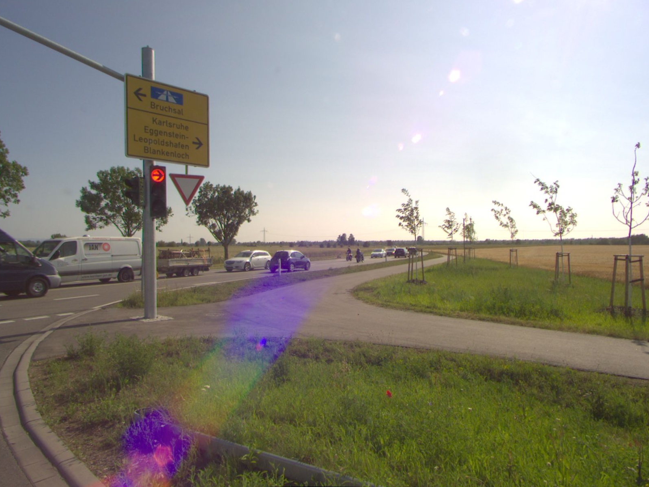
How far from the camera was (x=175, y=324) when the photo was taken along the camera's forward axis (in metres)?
8.65

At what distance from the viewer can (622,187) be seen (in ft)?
42.6

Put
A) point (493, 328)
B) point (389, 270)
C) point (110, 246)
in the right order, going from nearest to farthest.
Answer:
point (493, 328) < point (110, 246) < point (389, 270)

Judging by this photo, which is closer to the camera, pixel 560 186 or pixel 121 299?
pixel 121 299

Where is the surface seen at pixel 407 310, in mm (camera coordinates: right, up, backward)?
(2503, -1947, -12058)

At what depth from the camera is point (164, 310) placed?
10425 millimetres

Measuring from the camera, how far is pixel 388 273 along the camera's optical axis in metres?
28.8

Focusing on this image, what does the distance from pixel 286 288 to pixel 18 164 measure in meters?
23.9

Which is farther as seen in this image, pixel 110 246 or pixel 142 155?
pixel 110 246

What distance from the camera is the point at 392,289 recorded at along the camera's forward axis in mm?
15726

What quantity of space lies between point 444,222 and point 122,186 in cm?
2863

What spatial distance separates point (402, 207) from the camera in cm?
2185

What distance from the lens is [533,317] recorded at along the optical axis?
1063 centimetres

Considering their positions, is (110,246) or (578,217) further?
(578,217)

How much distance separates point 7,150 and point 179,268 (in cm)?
1609

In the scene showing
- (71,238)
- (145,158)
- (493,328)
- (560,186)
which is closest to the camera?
(145,158)

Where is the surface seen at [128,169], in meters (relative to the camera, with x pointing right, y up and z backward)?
(-18.36, 6.67, -36.85)

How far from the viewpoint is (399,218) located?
21.4m

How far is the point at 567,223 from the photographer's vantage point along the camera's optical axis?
21897 mm

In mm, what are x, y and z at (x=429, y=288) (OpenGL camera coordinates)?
(4529, -1885, -17270)

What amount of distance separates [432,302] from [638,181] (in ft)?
23.1

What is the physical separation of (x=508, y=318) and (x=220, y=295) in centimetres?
927

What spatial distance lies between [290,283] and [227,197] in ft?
97.4
